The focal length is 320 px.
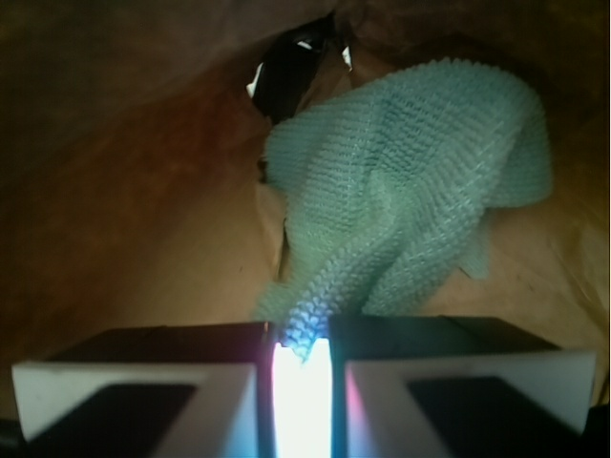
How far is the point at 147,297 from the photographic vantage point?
11.7 centimetres

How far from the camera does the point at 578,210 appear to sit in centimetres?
9.3

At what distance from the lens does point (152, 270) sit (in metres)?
0.117

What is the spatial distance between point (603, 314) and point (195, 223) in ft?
0.494

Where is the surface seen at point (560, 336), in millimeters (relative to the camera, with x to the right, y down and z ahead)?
(94, 36, 101)

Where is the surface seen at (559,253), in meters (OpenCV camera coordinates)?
(0.093, 0.007, 0.102)

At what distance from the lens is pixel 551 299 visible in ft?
0.341

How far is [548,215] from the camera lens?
0.099 m

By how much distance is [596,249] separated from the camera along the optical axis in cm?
9.4

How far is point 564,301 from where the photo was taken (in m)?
0.103

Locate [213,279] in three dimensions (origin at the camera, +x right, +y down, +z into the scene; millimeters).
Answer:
(-29, 18, 120)

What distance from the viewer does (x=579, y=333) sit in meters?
0.100

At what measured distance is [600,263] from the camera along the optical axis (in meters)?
0.094
